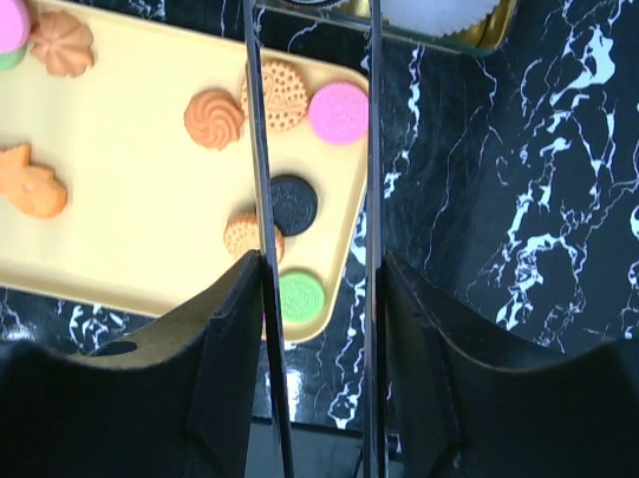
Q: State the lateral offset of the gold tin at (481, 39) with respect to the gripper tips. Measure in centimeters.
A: Just about 10.3cm to the right.
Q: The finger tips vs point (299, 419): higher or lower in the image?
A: In the image, the finger tips appear higher than point (299, 419).
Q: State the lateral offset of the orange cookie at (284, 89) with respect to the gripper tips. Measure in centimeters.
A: Just about 2.7cm to the left.
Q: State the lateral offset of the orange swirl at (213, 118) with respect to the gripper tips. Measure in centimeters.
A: Just about 7.6cm to the left.
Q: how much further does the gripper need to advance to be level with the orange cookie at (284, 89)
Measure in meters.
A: 0.179m ahead.
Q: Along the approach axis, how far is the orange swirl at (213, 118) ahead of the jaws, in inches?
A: Approximately 6.6in.
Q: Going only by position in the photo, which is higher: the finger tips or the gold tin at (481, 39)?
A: In the photo, the gold tin at (481, 39) appears higher than the finger tips.
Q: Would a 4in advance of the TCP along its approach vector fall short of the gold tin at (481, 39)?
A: Yes
